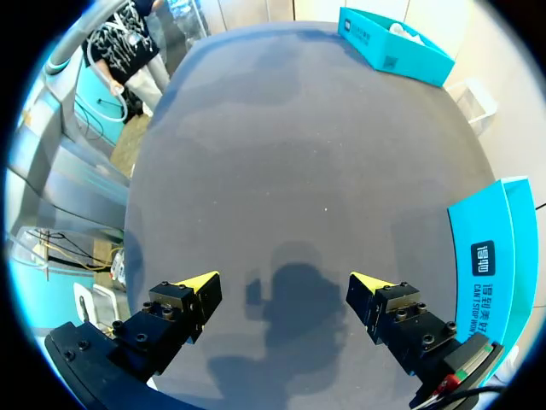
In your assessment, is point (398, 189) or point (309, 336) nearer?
point (309, 336)

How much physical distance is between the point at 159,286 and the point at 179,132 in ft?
1.19

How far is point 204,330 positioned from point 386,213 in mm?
334

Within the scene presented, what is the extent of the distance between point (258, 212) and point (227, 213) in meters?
0.05

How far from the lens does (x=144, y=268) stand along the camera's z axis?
9.53 inches

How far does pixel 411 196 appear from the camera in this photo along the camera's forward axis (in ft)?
0.81

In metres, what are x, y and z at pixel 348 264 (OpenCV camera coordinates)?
(0.087, 0.074, 0.228)

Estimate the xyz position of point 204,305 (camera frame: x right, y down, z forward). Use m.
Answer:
(-0.045, 0.053, 0.083)

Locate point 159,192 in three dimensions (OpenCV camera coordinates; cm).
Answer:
(-23.7, -3.3, 27.9)

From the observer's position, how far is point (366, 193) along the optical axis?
0.830ft

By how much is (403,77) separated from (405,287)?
0.59 metres

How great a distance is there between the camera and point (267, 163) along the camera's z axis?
277mm

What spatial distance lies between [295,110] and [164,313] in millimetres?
350

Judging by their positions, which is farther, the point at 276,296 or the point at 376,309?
the point at 276,296

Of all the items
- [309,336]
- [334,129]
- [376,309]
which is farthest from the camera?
[334,129]

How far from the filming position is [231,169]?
279 mm

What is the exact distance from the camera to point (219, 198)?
0.874 ft

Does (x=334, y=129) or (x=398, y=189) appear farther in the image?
(x=334, y=129)

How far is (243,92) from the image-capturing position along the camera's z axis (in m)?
0.33

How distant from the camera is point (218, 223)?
0.26m

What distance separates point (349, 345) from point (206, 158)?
0.38 metres

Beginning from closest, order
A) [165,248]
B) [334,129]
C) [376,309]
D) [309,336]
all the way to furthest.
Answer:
[376,309] < [309,336] < [165,248] < [334,129]

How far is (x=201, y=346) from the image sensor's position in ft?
0.67
